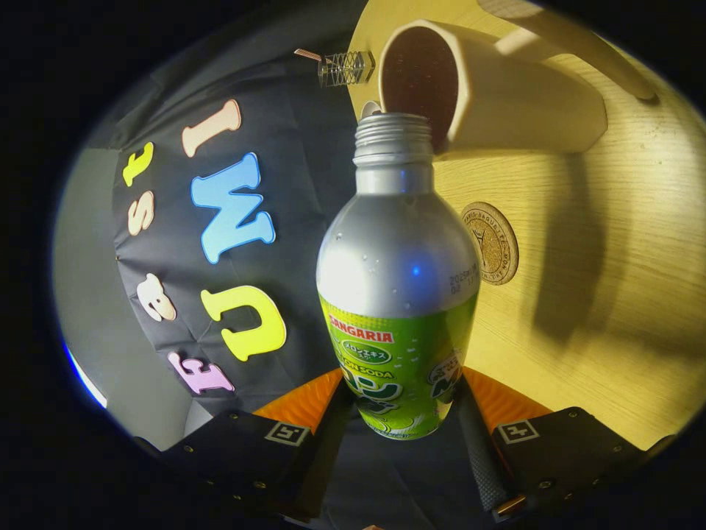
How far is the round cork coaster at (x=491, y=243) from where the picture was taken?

That's 200 mm.

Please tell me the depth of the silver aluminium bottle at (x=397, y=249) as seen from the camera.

The silver aluminium bottle at (x=397, y=249) sits about 71 mm away.

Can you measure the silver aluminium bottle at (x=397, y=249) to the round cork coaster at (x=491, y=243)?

Roughly 175 mm in a straight line.

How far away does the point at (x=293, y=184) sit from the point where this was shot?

That's 691 mm.

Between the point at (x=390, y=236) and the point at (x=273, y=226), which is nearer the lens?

The point at (x=390, y=236) is the nearer one.

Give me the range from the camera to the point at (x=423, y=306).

Its depth is about 72 mm.

